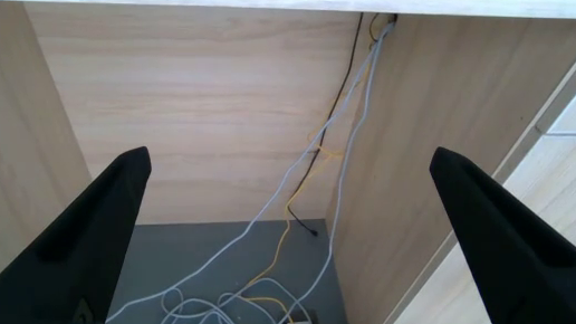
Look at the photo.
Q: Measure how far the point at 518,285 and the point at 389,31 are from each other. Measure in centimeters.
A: 80.8 centimeters
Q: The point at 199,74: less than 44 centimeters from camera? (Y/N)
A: N
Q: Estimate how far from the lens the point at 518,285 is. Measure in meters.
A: 0.090 meters
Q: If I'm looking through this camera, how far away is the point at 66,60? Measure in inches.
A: 31.9 inches
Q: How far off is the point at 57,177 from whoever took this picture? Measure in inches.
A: 33.0 inches
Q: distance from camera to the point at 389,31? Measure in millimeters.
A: 823 millimeters
